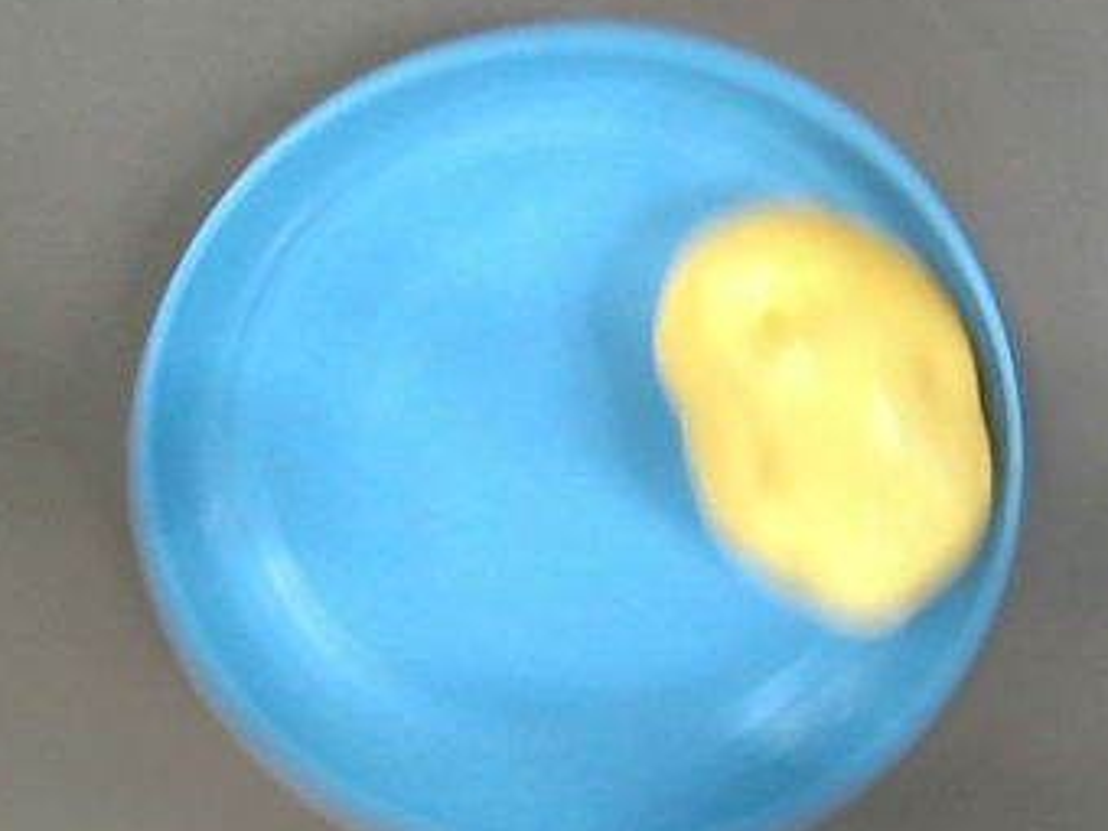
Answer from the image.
### Should a rope on the yellow potato be pulled rightwards to centre it in the frame?
(A) no
(B) yes
(A)

### Which half of the picture (right or left) would you mask so that the yellow potato disappears?
(A) left
(B) right
(B)

